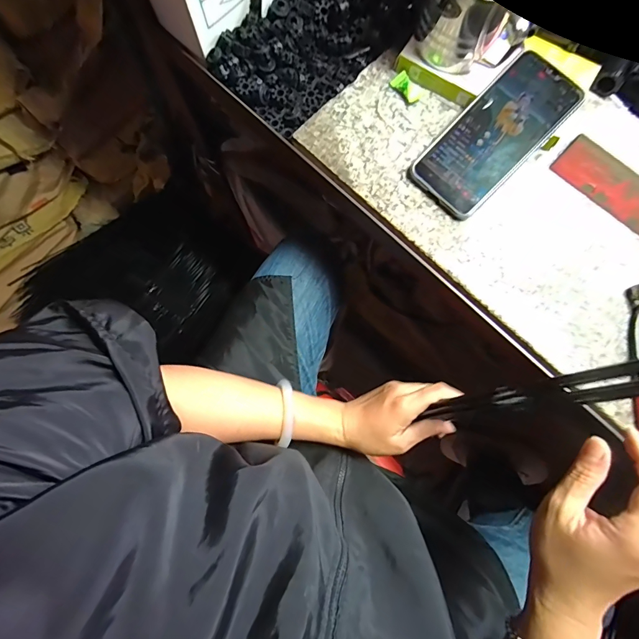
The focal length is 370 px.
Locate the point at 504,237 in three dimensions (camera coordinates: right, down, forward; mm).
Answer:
(177, -78, 350)

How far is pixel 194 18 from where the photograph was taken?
35.7 cm

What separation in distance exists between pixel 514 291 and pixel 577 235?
0.282 ft

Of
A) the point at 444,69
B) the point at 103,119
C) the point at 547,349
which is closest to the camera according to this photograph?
the point at 547,349

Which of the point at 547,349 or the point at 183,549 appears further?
the point at 547,349

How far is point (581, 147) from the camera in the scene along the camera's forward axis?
0.346 metres

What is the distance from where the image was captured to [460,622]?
1.380 ft

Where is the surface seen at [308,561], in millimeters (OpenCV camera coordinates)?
(-6, 142, 214)

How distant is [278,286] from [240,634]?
38.5 centimetres

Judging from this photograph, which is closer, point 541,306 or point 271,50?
point 541,306

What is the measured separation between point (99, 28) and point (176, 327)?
671mm

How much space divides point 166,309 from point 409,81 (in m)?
0.838

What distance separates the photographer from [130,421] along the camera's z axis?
0.798 feet

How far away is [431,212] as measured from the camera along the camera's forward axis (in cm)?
35.5

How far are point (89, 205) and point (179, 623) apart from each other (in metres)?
1.227

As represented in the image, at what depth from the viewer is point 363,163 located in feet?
1.203

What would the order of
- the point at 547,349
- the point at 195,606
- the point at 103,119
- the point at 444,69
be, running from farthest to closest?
the point at 103,119
the point at 444,69
the point at 547,349
the point at 195,606

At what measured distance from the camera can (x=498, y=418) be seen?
0.808 metres

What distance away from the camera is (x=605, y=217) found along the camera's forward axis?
35.1cm

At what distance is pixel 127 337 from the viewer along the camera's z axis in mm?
263

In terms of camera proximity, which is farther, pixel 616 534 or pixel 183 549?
pixel 616 534

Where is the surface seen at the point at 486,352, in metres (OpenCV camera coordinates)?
(0.378, 0.074, 0.828)

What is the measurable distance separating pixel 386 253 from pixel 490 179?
0.589m
